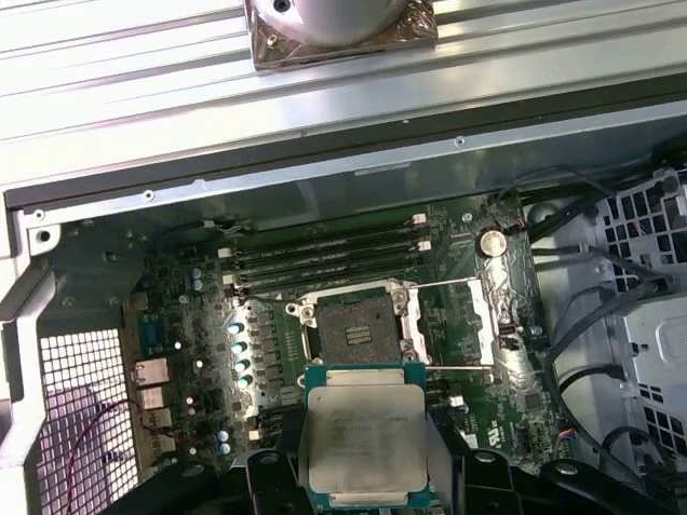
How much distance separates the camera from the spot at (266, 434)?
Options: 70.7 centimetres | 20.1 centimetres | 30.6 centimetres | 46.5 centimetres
30.6 centimetres
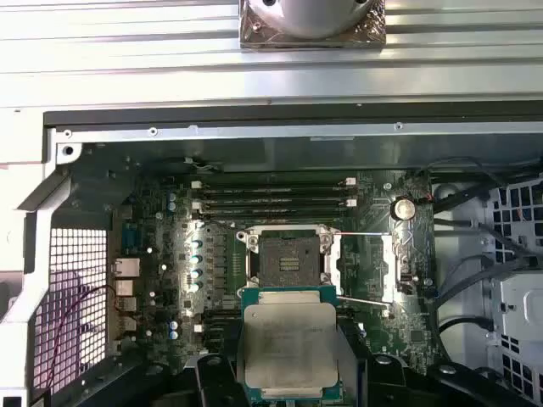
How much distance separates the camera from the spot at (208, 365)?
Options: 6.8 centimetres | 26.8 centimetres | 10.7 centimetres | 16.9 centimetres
10.7 centimetres
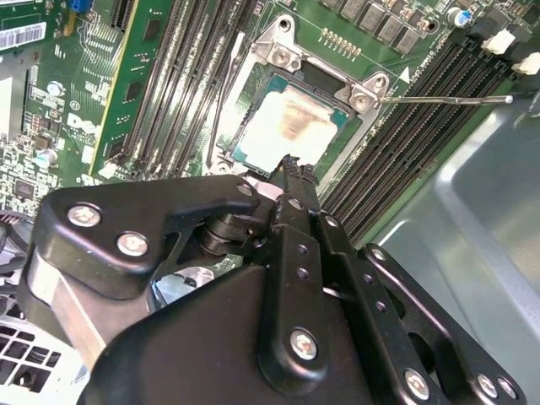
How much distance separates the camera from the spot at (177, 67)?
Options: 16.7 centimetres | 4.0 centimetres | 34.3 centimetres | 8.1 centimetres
16.7 centimetres
